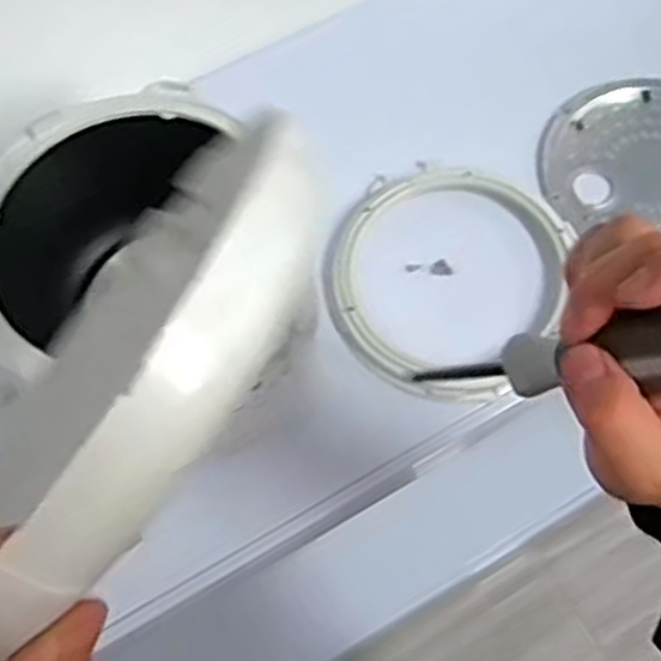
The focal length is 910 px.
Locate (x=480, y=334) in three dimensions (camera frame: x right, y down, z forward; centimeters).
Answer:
(12.2, 0.3, 73.2)

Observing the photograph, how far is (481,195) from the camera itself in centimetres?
74.8

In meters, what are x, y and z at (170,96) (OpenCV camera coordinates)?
(-0.105, -0.155, 0.604)

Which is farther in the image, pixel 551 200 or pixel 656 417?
pixel 551 200

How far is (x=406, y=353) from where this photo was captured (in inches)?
27.97

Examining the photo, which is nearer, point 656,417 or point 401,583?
point 656,417

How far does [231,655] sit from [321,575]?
0.574 feet

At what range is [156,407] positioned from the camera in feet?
0.709

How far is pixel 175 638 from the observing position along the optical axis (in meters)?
1.342

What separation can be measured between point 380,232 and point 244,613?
0.817 m

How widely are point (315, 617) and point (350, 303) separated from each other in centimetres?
79.0

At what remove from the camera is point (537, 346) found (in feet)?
1.243

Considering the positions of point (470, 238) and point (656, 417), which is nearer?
point (656, 417)

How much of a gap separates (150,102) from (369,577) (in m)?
0.926

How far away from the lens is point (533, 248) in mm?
747

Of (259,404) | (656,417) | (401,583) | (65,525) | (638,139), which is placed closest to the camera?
(65,525)

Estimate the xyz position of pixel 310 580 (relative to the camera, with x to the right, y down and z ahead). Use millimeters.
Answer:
(-28, 371, 1359)

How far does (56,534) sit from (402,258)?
1.780ft

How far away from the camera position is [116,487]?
0.218 metres

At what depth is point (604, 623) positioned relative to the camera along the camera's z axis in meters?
1.527

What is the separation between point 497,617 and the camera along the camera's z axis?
1.572 m

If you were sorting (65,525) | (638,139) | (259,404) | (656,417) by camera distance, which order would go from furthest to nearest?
1. (638,139)
2. (259,404)
3. (656,417)
4. (65,525)

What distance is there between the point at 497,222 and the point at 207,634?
86.6 centimetres
